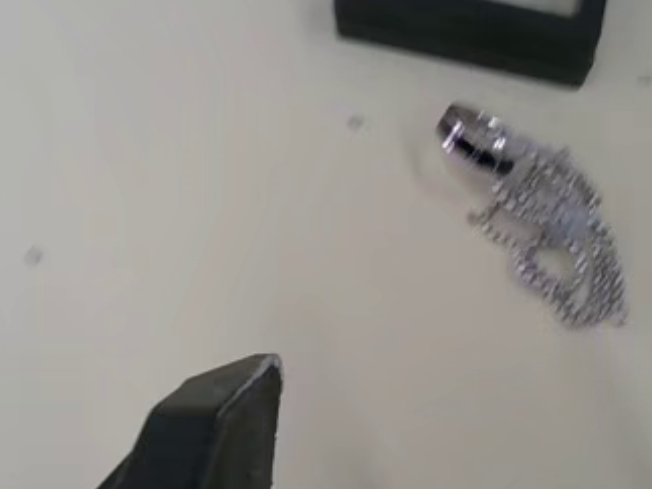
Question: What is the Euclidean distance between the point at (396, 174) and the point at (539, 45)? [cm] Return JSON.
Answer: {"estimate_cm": 4.9}

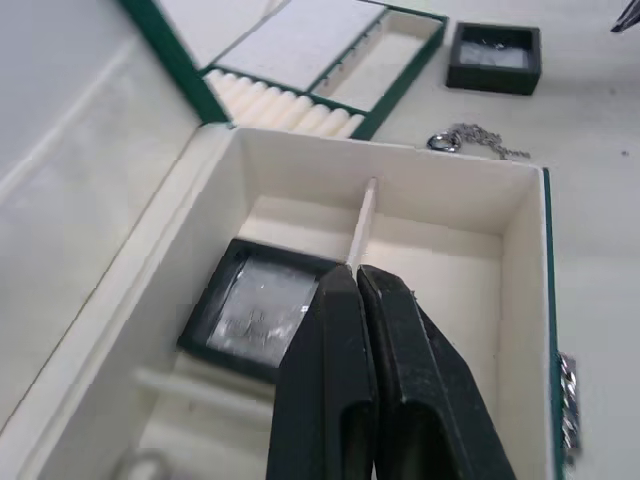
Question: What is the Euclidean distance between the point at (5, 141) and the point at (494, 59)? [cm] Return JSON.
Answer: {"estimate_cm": 33.3}

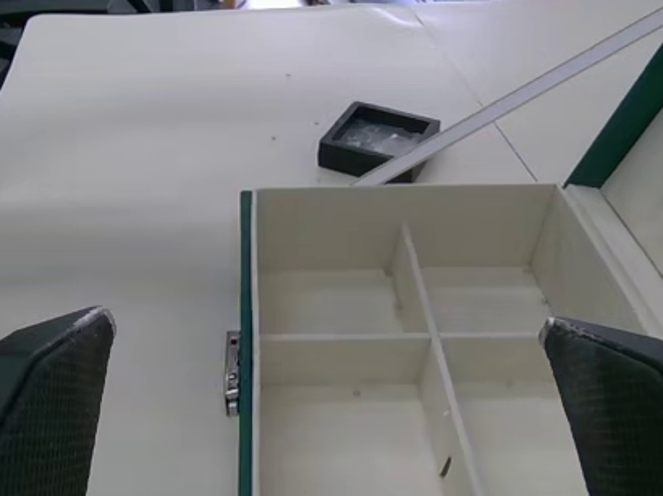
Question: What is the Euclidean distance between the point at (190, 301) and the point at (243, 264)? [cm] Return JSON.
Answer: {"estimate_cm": 6.8}

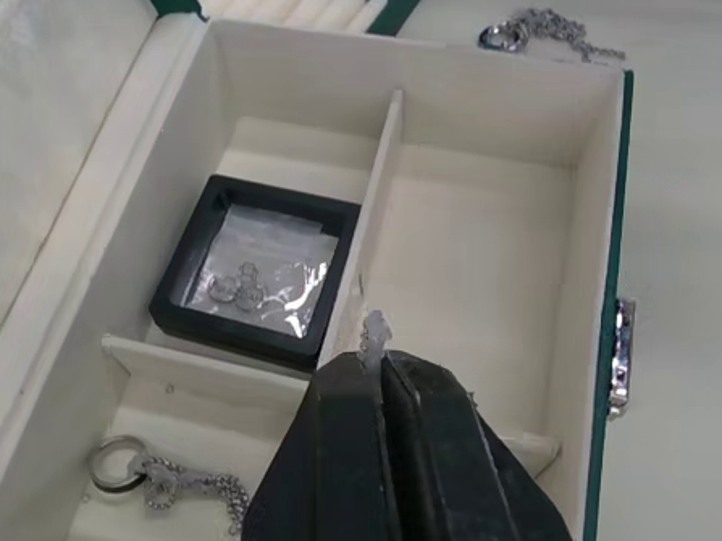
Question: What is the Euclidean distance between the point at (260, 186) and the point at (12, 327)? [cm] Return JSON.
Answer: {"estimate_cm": 11.2}

